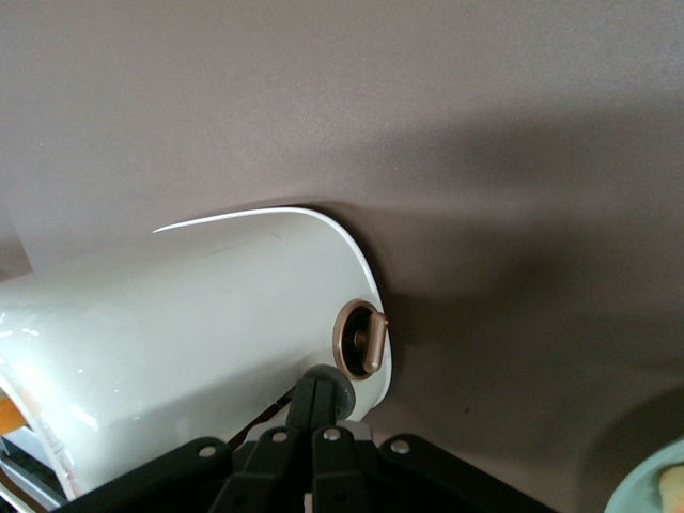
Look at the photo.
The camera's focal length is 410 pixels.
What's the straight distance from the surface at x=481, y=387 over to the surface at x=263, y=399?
Around 127 mm.
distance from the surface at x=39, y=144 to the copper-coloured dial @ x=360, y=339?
Around 435 mm.
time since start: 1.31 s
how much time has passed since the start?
1.31 s
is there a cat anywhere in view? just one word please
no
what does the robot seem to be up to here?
maybe reaching for a control or lever
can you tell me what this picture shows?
a black gripper is up against a glossy white rounded object with a copper-coloured knob, on a plain greyish-brown surface, with part of a pale green dish at the lower right.
